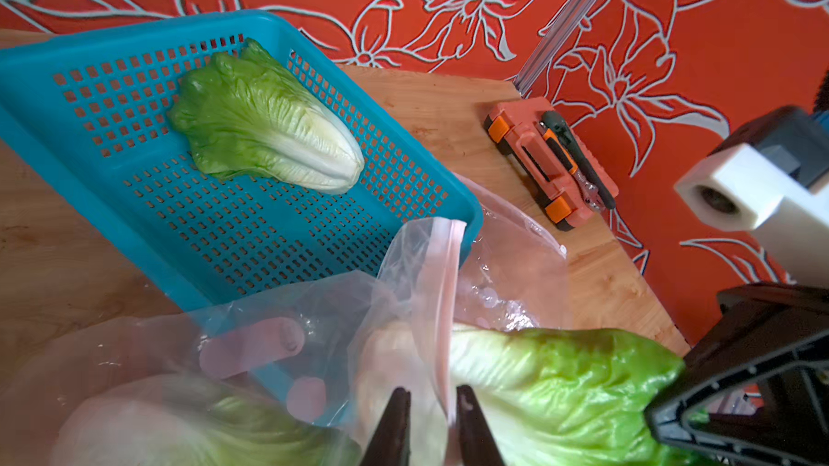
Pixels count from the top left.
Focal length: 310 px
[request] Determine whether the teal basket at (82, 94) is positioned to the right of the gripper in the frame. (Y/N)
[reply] N
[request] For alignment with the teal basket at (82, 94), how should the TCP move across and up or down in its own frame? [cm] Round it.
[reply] 29 cm left and 6 cm up
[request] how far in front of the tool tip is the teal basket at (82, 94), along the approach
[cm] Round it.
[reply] 22 cm
